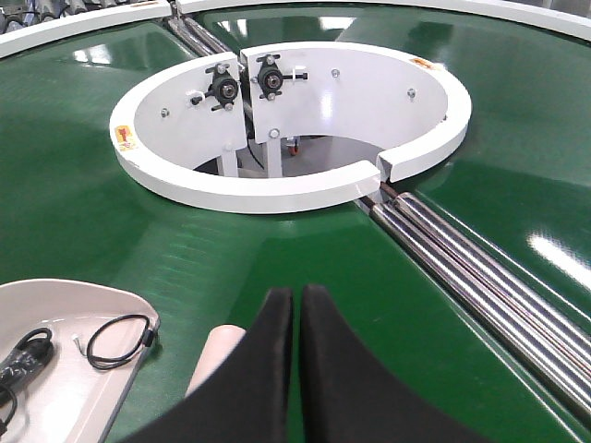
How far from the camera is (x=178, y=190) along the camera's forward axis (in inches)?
25.00

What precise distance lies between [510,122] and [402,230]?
0.379 meters

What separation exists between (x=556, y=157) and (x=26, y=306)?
2.494 feet

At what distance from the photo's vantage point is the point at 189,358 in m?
0.457

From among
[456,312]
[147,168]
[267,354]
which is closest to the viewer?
[267,354]

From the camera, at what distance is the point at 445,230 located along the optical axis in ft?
1.984

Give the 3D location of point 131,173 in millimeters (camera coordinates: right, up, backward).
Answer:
(-249, 49, -697)

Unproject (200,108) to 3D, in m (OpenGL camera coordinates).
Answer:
(-0.208, 0.216, -1.006)

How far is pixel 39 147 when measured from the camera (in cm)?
79.7

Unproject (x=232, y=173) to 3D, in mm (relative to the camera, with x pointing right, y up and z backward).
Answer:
(-162, 86, -1169)

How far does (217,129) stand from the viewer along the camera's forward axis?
3.500ft

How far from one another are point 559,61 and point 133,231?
1001mm

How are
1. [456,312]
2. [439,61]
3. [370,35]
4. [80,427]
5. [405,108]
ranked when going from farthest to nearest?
[370,35], [439,61], [405,108], [456,312], [80,427]

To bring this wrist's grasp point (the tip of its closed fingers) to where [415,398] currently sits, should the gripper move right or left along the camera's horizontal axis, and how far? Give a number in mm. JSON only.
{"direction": "right", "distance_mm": 18}

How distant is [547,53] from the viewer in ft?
3.609

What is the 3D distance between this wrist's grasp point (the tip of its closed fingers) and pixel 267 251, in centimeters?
45.4

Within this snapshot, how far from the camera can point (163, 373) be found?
1.458 ft

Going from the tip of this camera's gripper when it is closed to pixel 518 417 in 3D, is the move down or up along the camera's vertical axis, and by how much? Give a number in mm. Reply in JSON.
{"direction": "down", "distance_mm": 152}

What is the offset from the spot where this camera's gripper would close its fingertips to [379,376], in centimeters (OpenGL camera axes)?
(1.4, 0.1, 4.3)

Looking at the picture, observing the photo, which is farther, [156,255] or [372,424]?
[156,255]

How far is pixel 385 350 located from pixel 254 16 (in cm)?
123.4

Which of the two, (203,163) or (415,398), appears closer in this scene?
(415,398)

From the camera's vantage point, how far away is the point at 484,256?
22.20 inches

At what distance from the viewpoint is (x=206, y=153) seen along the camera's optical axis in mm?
1071

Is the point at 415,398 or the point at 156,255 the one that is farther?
the point at 156,255

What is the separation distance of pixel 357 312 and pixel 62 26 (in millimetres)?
1191

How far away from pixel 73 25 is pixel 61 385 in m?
1.135
